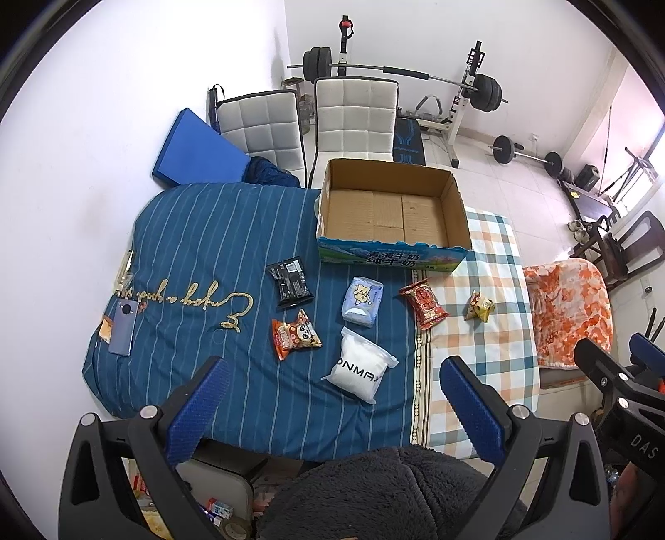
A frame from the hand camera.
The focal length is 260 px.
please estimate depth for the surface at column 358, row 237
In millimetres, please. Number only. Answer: 625
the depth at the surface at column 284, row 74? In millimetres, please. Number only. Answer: 1569
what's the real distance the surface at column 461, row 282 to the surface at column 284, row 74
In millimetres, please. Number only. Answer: 2115
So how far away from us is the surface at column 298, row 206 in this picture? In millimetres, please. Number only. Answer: 675
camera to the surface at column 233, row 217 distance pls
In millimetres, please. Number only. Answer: 648
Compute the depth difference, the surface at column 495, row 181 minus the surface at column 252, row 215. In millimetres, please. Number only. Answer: 1111
